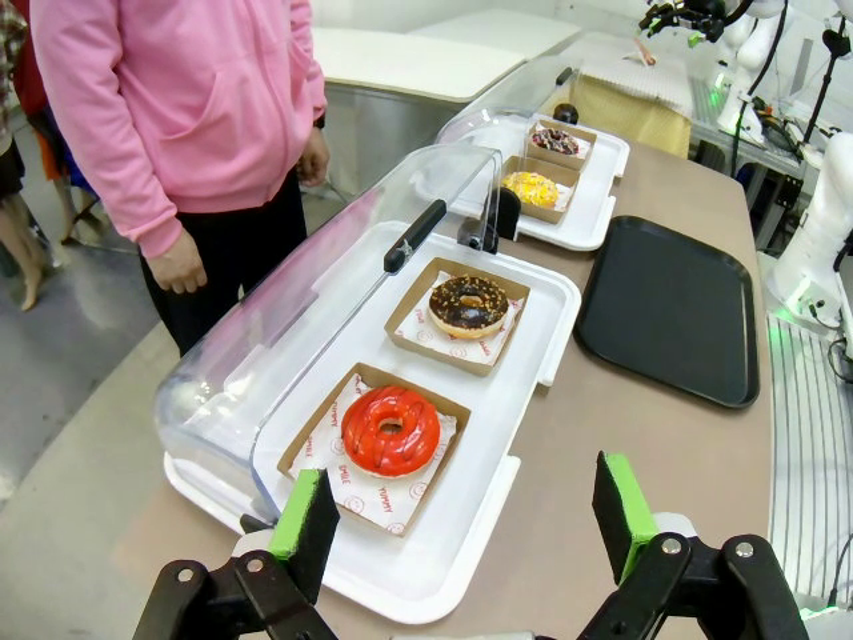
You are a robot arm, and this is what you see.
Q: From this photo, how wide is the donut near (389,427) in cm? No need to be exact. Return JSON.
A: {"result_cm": 9}
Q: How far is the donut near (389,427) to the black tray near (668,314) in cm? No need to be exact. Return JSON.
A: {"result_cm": 42}
